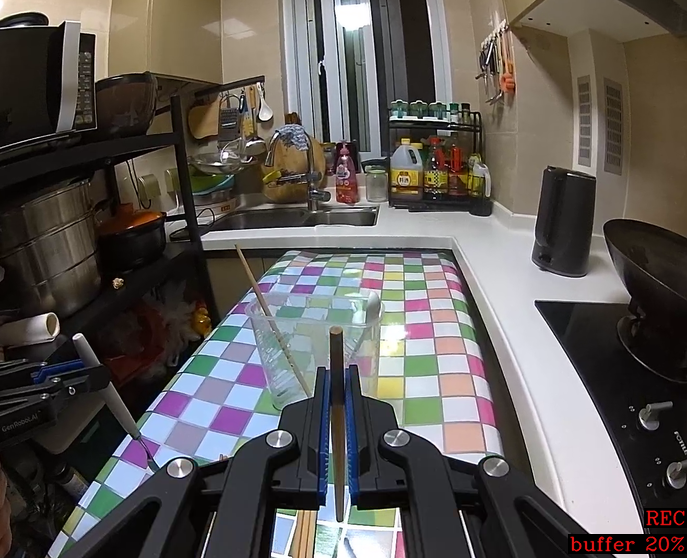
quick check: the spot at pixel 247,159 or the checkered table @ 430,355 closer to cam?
the checkered table @ 430,355
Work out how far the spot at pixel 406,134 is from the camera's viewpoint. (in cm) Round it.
124 centimetres
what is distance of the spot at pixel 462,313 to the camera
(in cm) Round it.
59 centimetres
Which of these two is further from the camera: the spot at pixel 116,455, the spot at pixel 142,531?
the spot at pixel 116,455
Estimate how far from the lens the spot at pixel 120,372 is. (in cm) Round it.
67 centimetres
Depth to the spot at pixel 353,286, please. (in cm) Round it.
72 centimetres
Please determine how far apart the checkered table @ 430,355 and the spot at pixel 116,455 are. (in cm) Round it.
49 centimetres
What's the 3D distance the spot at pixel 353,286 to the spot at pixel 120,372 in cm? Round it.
66 centimetres
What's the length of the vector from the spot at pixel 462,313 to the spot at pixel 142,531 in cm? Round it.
62 centimetres
